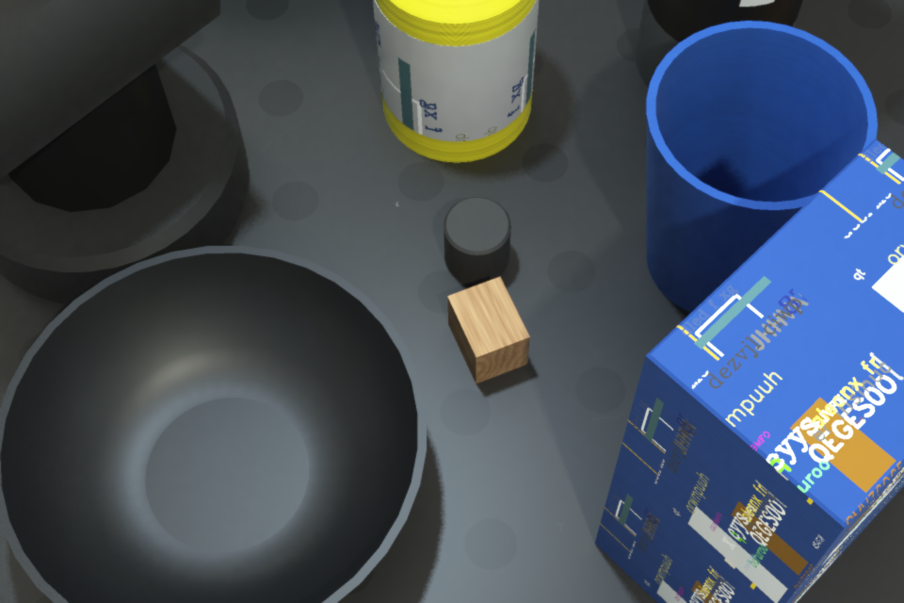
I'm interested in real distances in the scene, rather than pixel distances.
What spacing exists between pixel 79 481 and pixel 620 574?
190 millimetres

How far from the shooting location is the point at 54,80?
0.42 metres

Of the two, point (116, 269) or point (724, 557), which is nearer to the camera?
point (724, 557)

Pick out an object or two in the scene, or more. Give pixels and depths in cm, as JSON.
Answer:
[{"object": "bowl", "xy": [211, 435], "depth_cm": 49.4}, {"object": "block", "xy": [488, 330], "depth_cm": 49.1}]

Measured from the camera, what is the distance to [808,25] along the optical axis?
22.88 inches

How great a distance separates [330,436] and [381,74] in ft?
0.47

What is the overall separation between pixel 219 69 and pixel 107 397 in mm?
157

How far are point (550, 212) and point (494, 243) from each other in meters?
0.04

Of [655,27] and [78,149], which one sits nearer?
[78,149]

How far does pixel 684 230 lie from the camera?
46.3 cm

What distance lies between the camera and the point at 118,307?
488mm

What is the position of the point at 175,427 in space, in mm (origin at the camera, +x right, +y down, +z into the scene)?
(-100, 45, 495)

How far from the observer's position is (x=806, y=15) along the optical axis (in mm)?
584

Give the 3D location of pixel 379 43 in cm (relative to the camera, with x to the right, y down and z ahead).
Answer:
(-2.7, -9.7, 51.5)

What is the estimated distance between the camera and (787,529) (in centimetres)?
34.5

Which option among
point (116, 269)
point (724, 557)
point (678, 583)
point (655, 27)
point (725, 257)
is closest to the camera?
point (724, 557)

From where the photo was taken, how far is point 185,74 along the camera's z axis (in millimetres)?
529

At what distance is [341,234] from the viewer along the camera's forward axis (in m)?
0.54
